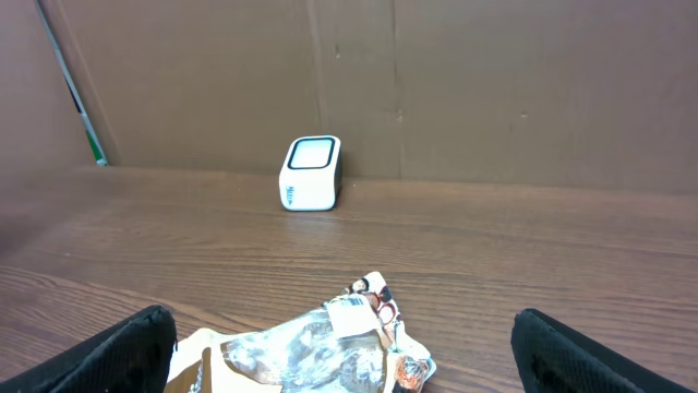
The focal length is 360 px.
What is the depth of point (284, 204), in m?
0.568
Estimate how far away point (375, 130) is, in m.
0.632
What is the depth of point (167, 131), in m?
0.846
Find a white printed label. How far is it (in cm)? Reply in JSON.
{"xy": [352, 316], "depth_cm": 30.9}
